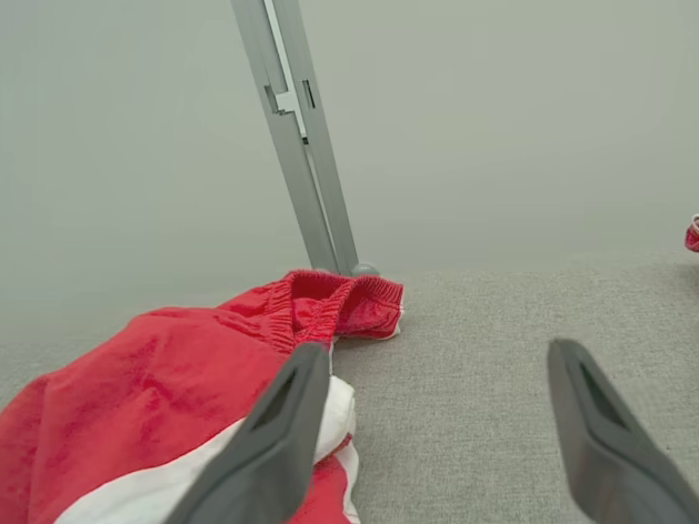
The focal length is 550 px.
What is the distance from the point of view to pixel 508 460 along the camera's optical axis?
9.50 inches

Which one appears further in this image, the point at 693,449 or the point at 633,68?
the point at 633,68

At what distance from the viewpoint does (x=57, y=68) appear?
0.79 m

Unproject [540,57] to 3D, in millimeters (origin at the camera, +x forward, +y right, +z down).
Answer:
(665, 230, -247)

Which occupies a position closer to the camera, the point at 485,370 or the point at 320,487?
the point at 320,487

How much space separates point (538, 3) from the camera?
0.64 m

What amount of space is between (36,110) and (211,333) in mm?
707

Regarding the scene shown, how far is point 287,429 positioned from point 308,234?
2.447 ft

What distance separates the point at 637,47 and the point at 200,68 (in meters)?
0.54

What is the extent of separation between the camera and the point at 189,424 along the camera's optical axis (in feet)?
0.74

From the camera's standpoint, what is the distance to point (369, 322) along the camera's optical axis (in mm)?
347

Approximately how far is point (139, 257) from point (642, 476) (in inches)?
35.15

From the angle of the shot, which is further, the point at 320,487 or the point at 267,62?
the point at 267,62

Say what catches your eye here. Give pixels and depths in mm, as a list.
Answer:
- garment (151,417): 223 mm

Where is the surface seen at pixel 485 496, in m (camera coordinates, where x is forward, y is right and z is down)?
(0.226, 0.058, 0.102)

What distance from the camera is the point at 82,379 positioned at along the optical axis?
0.23 metres

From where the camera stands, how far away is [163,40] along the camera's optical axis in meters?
0.75

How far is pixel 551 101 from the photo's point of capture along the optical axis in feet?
2.24
